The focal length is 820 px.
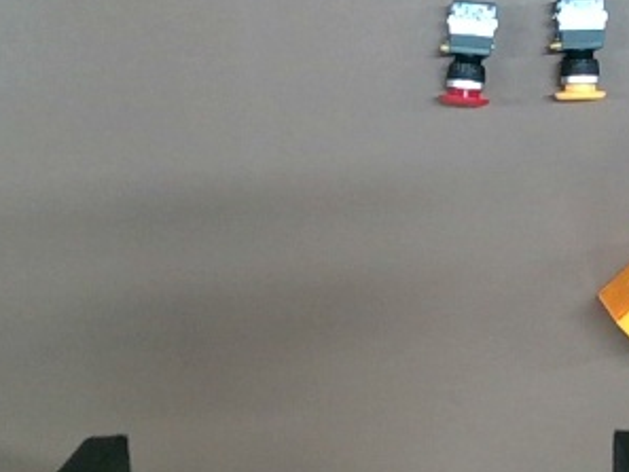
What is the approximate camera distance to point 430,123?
0.638m

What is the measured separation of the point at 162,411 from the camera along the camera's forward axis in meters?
0.723

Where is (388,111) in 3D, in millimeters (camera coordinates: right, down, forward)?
(59, -99, 641)

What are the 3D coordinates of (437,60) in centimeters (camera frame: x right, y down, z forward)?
(9.6, -13.7, 62.6)

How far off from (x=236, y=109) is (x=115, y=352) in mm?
228

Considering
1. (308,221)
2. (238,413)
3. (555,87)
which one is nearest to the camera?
(555,87)

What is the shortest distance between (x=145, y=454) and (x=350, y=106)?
0.341 m

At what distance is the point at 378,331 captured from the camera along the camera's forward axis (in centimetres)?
68.1

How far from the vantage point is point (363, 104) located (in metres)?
0.642

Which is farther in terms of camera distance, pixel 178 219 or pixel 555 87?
pixel 178 219

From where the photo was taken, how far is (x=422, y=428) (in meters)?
0.694

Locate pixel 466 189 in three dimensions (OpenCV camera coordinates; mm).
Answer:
(122, -37, 645)

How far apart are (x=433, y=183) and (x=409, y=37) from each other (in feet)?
0.384

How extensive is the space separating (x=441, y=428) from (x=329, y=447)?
0.095 meters

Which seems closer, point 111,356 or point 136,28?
point 136,28

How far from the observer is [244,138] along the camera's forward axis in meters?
0.662

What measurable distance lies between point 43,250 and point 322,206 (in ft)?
0.764

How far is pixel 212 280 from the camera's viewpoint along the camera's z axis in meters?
0.692

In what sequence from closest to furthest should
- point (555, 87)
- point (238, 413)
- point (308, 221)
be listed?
point (555, 87)
point (308, 221)
point (238, 413)

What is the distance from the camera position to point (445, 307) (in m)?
0.669

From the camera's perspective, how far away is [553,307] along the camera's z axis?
2.151 ft

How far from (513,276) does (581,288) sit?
5.6 centimetres
